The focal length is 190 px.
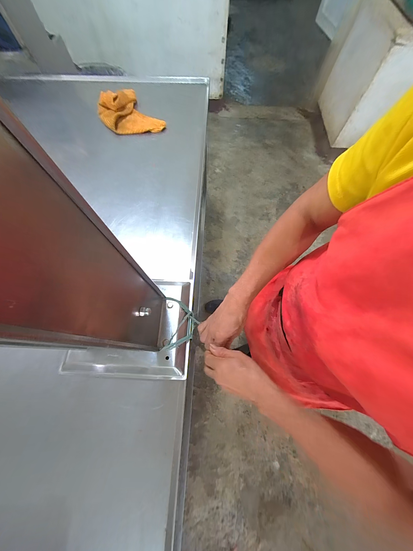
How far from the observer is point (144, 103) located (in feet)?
2.80

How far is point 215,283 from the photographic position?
4.390 feet

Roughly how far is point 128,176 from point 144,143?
6.88 inches

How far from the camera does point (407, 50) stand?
1.22 meters

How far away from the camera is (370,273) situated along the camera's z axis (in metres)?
0.20

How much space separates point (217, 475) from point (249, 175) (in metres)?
2.11

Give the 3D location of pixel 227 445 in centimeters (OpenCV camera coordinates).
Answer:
(11.4, 92.0, 105.5)

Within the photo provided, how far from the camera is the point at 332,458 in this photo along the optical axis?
279 millimetres

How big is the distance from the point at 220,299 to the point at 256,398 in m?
0.97

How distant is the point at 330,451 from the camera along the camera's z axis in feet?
0.93

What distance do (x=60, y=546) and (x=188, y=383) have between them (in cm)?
74.4

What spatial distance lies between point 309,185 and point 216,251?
1.00 meters

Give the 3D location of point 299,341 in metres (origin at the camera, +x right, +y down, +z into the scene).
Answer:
(0.162, 0.115, 0.338)

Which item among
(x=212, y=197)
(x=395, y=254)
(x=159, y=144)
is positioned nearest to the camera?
(x=395, y=254)

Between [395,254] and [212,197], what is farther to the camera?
[212,197]

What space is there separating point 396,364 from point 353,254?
113mm

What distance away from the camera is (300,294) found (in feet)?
1.03

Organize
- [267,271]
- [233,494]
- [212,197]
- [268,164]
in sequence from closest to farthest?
1. [267,271]
2. [233,494]
3. [212,197]
4. [268,164]

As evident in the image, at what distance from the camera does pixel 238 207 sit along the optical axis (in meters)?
1.59

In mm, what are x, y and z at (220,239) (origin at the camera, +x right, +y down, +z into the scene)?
(109, -273, 1471)

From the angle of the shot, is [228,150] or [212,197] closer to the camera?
[212,197]

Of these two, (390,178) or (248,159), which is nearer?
(390,178)

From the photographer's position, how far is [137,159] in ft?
2.43
